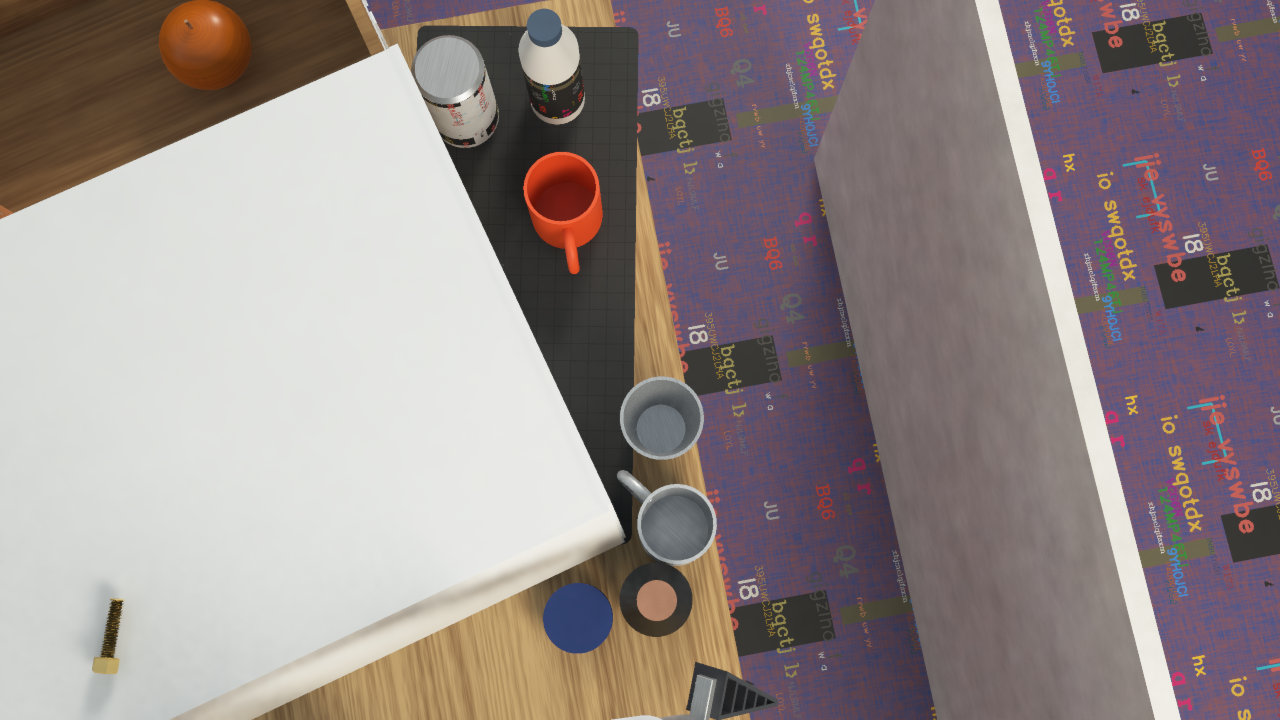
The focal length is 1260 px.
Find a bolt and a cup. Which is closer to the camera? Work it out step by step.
Bolt: at (109, 641), depth ≈ 69.2 cm
Cup: at (661, 418), depth ≈ 119.3 cm
Depths: 69.2 < 119.3
Answer: bolt
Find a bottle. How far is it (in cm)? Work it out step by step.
Location: (552, 68)
Edge pixels: (523, 71), (579, 61)
Size in pixels = √((579 − 523)² + (71 − 61)²) = 57 px
True size ≈ 5.0 cm
Depth = focal length × true size / size in pixels = 1260 × 5.0 / 57 = 110.5 cm
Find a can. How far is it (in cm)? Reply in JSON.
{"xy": [456, 90], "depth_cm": 112.8}
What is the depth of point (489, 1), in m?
2.03
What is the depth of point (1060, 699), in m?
1.24
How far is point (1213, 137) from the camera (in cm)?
198.1
